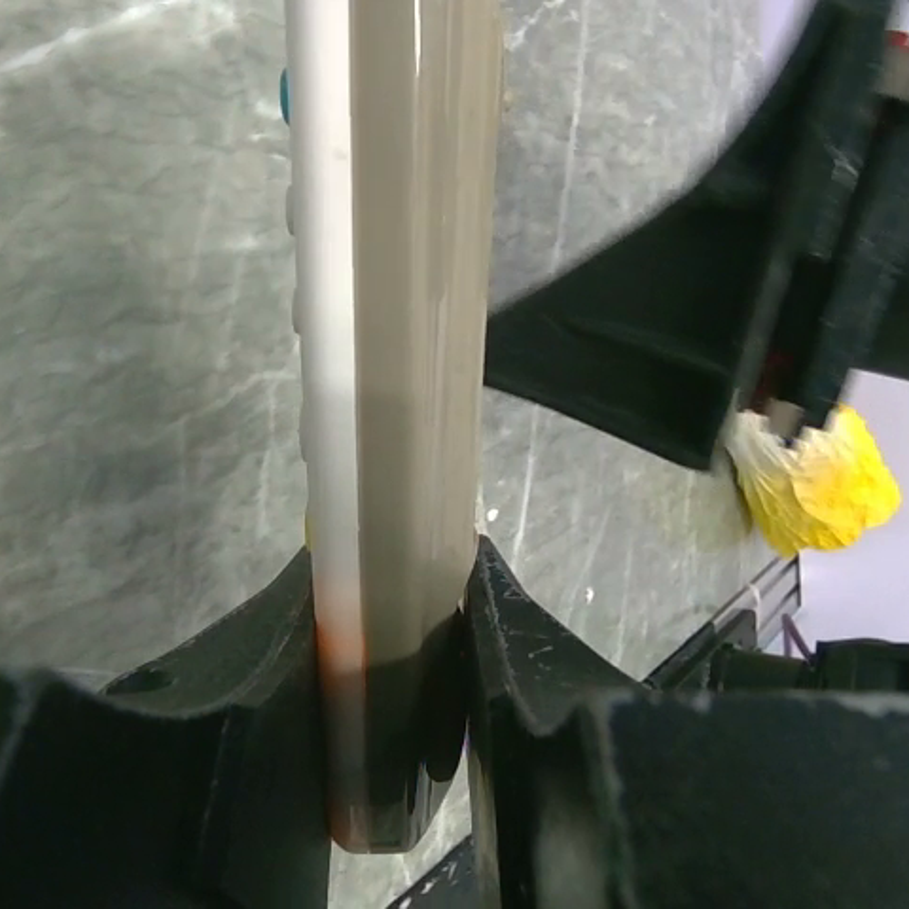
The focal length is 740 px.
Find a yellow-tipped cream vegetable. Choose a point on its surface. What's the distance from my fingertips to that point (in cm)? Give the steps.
Where the fingertips would meet: at (413, 547), depth ≈ 14.9 cm
Yellow-tipped cream vegetable: at (817, 491), depth ≈ 56.8 cm
Forward = object depth - fingertip depth = 56.8 - 14.9 = 41.9 cm
Right of the fingertips ≈ 29.5 cm
Down from the fingertips ≈ 0.7 cm
Straight-line distance = √(forward² + right² + down²) = √(41.9² + 29.5² + 0.7²) = 51.2 cm
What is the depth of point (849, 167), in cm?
15.3
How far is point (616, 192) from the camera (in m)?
0.439
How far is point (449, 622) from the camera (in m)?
0.103
